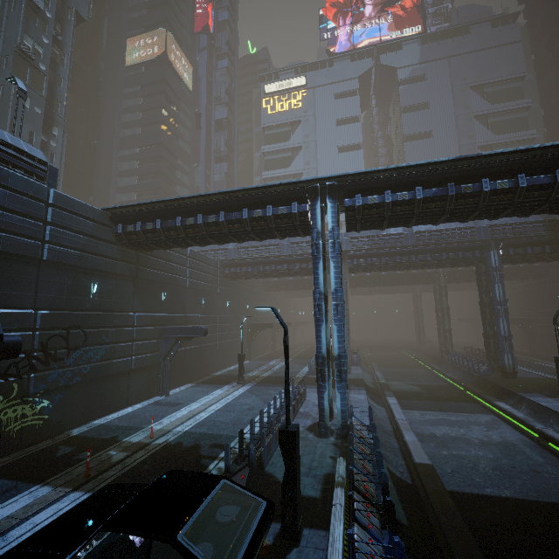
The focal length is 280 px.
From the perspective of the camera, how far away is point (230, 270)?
1228 inches

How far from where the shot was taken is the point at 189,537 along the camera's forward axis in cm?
444

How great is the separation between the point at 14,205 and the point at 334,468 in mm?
16859

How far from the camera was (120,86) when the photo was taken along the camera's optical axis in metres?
49.8

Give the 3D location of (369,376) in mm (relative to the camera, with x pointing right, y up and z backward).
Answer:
(9679, -10435, -30219)

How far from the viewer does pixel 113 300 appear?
17.2 m

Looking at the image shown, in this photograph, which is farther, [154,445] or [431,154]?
[431,154]

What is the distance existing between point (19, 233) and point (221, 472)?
13088mm

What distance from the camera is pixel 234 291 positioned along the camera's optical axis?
34.7m

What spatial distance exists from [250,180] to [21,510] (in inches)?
3076

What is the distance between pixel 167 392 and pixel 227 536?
17897 millimetres

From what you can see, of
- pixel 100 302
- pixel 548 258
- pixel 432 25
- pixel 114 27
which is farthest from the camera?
pixel 432 25

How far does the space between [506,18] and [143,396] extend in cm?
8329

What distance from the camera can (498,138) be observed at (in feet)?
162

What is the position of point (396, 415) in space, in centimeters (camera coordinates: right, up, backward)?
(688, -795, -1636)

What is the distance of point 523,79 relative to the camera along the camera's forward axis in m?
50.4

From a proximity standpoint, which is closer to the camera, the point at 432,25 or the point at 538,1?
the point at 538,1

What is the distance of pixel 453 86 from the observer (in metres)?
52.4

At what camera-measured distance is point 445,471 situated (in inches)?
459

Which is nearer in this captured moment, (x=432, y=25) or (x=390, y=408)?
(x=390, y=408)

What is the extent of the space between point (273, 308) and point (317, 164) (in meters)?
55.6

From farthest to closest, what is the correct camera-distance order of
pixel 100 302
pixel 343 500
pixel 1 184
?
pixel 100 302
pixel 1 184
pixel 343 500

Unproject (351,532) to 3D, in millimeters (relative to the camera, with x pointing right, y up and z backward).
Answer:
(1358, -4764, -5266)
